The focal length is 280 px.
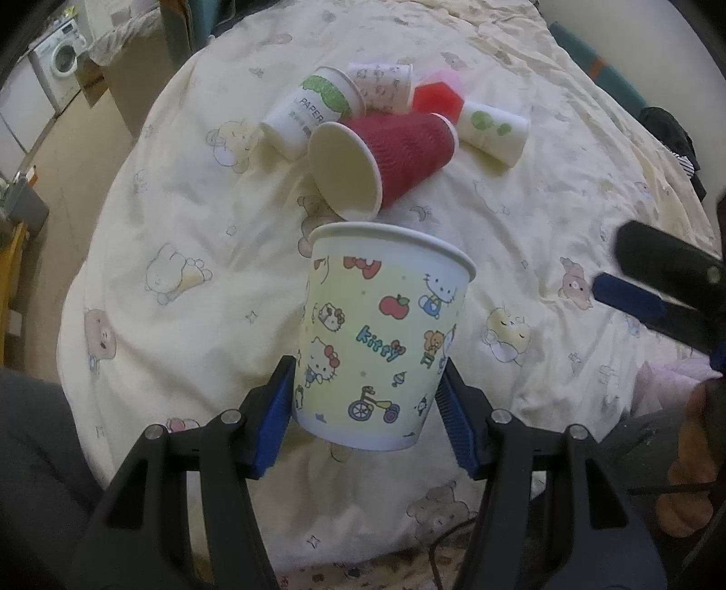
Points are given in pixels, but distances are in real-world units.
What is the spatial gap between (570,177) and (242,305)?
47.2 cm

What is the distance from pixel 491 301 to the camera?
22.7cm

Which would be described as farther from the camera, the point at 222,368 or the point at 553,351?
the point at 553,351

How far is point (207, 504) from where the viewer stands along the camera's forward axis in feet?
0.135

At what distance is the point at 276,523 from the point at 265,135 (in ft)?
1.034

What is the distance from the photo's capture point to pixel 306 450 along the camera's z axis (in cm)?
15.5

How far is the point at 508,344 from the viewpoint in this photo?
0.210 metres

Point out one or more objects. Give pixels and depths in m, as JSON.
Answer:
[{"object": "cartoon-print paper cup", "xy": [376, 335], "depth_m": 0.084}, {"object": "white green-dotted cup", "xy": [494, 129], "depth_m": 0.253}, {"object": "red ribbed cup", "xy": [386, 159], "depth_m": 0.179}, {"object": "small patterned cup", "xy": [386, 84], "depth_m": 0.240}, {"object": "cream quilt", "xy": [181, 227], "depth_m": 0.186}]

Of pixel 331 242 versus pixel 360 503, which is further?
pixel 360 503

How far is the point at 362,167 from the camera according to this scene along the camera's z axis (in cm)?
18.1

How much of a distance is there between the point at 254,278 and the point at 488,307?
19.1 cm

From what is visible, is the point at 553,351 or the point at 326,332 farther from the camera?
the point at 553,351

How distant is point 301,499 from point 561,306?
30.3 cm

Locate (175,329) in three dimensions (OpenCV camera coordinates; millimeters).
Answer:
(-123, 24, 151)

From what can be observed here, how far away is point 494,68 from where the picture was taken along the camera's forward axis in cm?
40.8

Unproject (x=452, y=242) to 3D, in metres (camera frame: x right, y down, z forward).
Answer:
(0.080, -0.045, 0.243)

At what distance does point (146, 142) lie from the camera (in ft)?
0.575

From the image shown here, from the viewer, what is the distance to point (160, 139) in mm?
185
